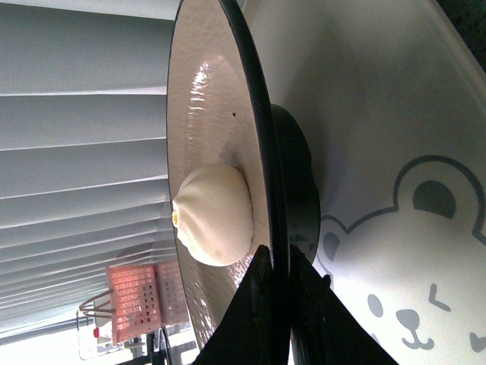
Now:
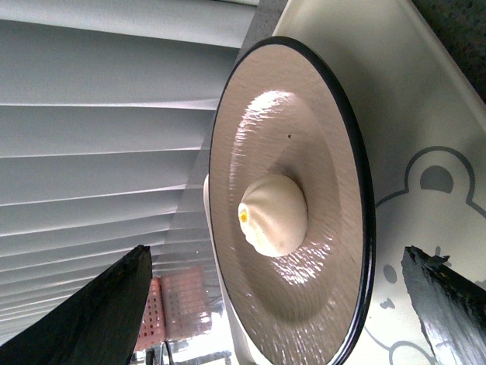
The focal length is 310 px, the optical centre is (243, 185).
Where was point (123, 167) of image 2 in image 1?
[104, 157]
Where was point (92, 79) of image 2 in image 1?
[51, 63]
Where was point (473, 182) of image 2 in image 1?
[484, 207]
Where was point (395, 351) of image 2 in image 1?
out of view
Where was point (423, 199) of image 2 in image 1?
[415, 221]
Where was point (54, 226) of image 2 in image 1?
[39, 218]
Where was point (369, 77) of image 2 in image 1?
[352, 59]
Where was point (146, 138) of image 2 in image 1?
[124, 127]
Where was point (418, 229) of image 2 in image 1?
[409, 258]
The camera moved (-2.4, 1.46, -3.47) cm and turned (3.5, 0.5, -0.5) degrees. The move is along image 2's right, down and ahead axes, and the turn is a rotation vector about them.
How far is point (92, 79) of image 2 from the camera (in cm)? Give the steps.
In image 1: (51, 63)
Lens distortion: small
With the camera's turn undone = (51, 63) rotated by (-3.5, -0.5, 0.5) degrees = (52, 82)
Disparity in x = 52 - 92 = -40 px
Pixels from centre = 52 - 243 = -191 px
Depth = (focal length * move right - pixels from centre * move ahead) / disparity = (310 * (-2.4) - (-191) * (-3.47)) / (-40) = (-744 - 662.77) / (-40) = -1406.77 / (-40) = 35.2 cm
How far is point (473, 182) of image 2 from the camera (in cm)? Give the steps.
In image 1: (484, 207)
Lens distortion: small
With the camera's turn undone = (484, 207) rotated by (-3.5, -0.5, 0.5) degrees = (481, 228)
Disparity in y = 228 - 182 = 46 px
Pixels from centre = 228 - 185 = 43 px
Depth = (focal length * move down - pixels from centre * move ahead) / disparity = (310 * 1.46 - 43 * (-3.47)) / 46 = (452.6 - (-149.21)) / 46 = 601.81 / 46 = 13.1 cm
